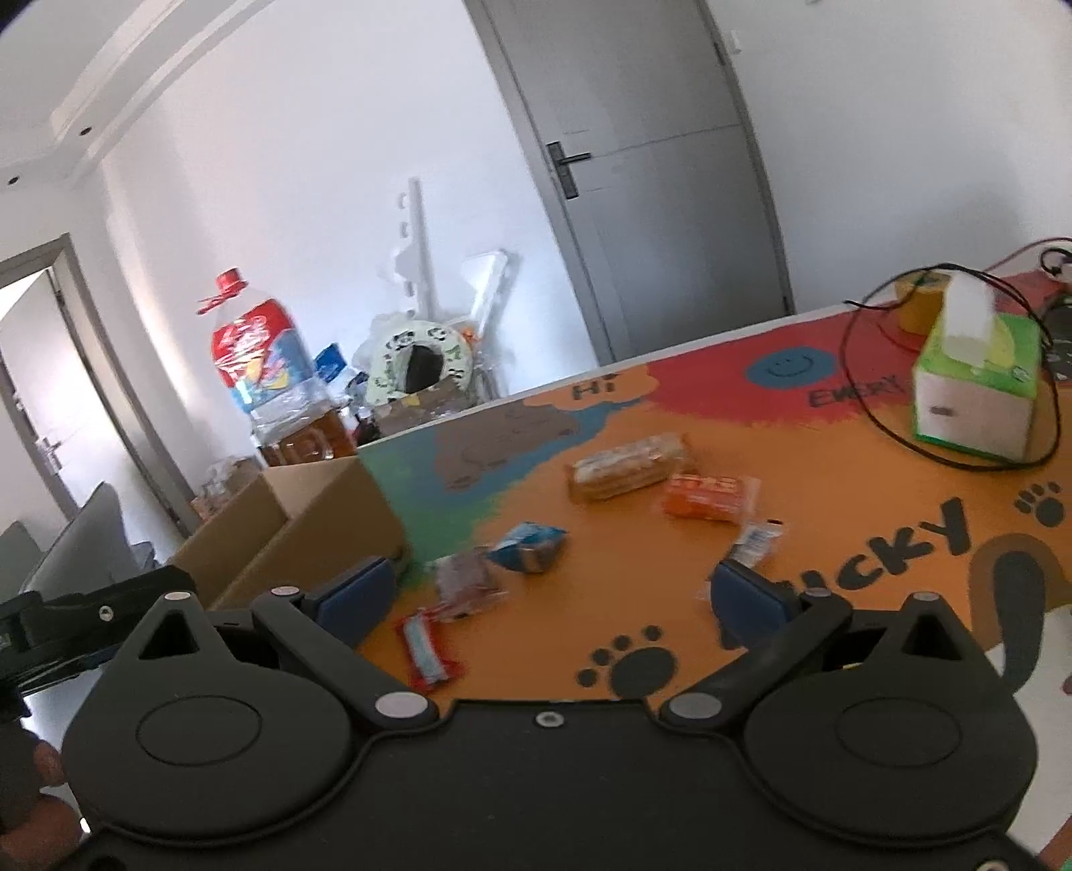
Find the true width of the red-orange snack bar at <723, 497>.
Answer:
2.8 centimeters
From the camera, how far is the red-orange snack bar at <723, 497>?
Answer:
30.8 centimeters
